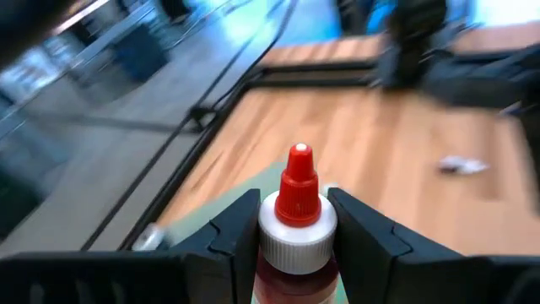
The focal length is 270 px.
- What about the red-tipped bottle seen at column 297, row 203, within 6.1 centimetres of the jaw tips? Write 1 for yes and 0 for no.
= 1
